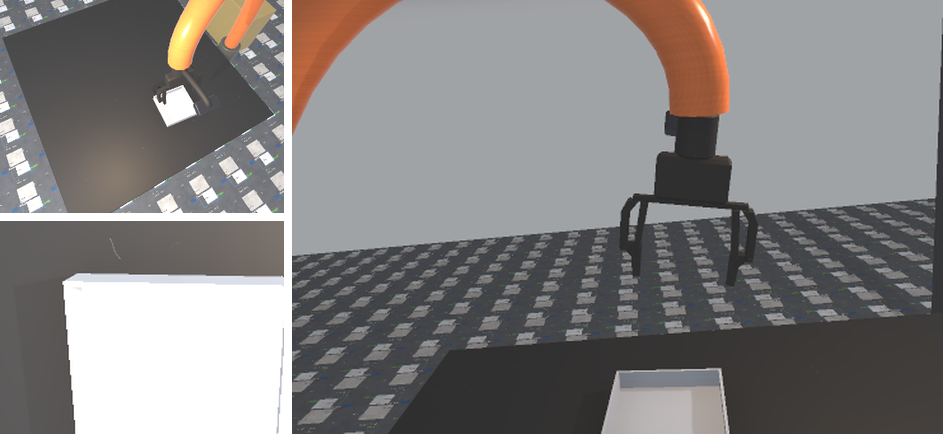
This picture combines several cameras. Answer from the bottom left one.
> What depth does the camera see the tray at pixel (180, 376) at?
0.32 m
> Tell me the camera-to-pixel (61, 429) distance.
0.36 m
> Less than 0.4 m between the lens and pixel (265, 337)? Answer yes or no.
Yes
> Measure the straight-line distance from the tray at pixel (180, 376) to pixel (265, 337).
0.06 m
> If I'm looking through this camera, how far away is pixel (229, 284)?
0.28 m
